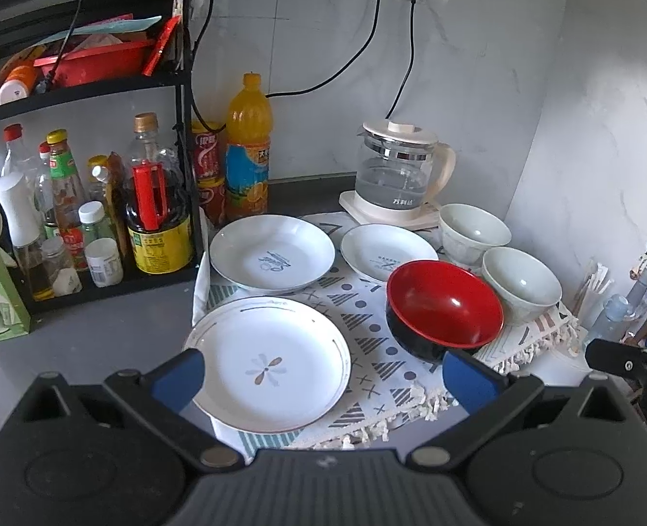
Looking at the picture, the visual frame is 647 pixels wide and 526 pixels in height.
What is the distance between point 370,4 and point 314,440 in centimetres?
76.3

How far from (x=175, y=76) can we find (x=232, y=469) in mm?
464

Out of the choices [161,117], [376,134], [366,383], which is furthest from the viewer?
[376,134]

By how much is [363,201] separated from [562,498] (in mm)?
695

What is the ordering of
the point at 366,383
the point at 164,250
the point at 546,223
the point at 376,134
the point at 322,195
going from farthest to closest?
the point at 546,223, the point at 322,195, the point at 376,134, the point at 164,250, the point at 366,383

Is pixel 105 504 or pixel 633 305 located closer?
pixel 105 504

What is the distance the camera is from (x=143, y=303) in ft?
1.637

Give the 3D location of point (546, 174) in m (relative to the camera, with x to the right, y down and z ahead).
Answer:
(0.791, -0.317, 1.077)

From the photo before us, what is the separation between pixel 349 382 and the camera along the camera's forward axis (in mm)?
429

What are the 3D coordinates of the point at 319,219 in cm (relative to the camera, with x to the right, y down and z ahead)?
(-0.8, -8.7, 72.5)

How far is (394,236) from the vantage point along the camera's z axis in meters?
0.673

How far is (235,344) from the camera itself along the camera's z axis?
451 millimetres

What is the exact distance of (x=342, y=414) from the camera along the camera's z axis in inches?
15.49

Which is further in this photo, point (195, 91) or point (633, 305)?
point (633, 305)

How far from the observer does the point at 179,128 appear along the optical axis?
54.1 cm

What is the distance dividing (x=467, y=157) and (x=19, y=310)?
1.139m

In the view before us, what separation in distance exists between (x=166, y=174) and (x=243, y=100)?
193 mm

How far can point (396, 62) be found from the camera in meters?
0.706

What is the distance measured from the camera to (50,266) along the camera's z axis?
42.2 cm

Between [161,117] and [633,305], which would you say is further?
[633,305]

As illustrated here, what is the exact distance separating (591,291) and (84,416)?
3.564ft

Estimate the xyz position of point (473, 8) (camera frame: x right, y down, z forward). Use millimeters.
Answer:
(375, -637, 679)

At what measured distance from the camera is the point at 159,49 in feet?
1.164
